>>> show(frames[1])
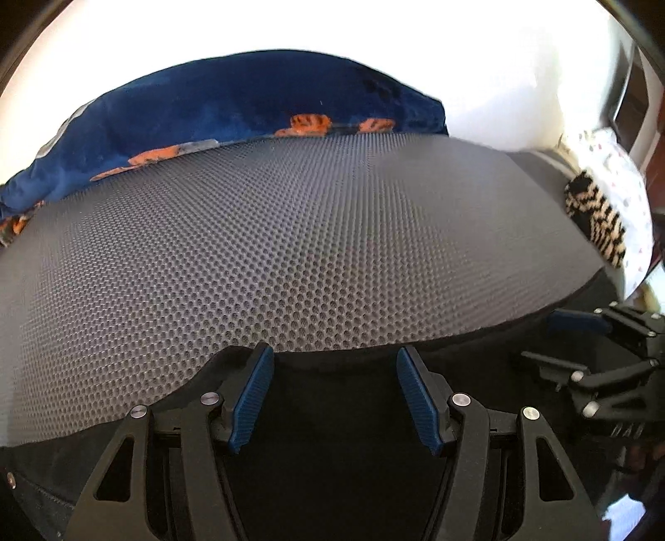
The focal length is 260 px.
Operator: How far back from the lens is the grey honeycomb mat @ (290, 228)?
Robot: 187 millimeters
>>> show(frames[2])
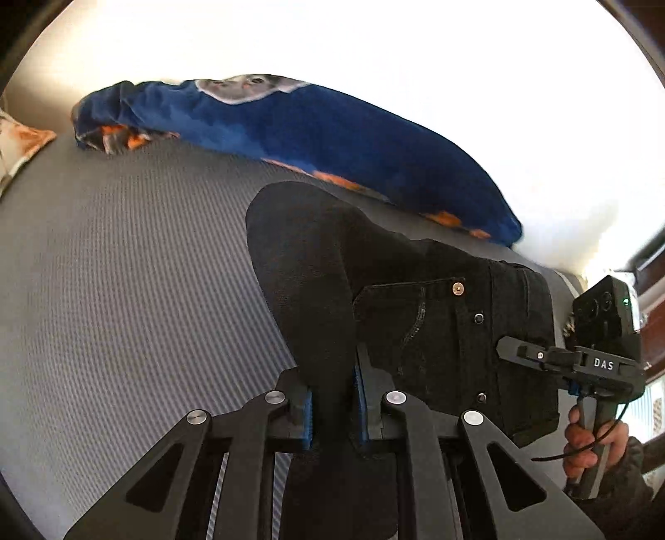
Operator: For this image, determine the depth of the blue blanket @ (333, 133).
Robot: 244 millimeters
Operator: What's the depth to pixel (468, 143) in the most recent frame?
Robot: 328 millimeters
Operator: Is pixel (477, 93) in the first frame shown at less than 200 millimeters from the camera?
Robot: no
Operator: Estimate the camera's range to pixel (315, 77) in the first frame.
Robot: 231 millimeters
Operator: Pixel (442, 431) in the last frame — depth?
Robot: 65 millimeters
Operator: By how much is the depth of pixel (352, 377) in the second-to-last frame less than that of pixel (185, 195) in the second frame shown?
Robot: 104 millimeters
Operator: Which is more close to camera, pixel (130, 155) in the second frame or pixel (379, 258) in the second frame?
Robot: pixel (379, 258) in the second frame
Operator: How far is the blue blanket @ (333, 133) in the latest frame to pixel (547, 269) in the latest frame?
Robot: 812 millimeters
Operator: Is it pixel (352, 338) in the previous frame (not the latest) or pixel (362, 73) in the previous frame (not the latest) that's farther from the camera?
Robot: pixel (362, 73) in the previous frame (not the latest)
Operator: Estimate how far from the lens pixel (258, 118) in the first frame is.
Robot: 233 millimeters
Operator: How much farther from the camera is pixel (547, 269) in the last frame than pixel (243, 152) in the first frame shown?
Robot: 373 millimeters
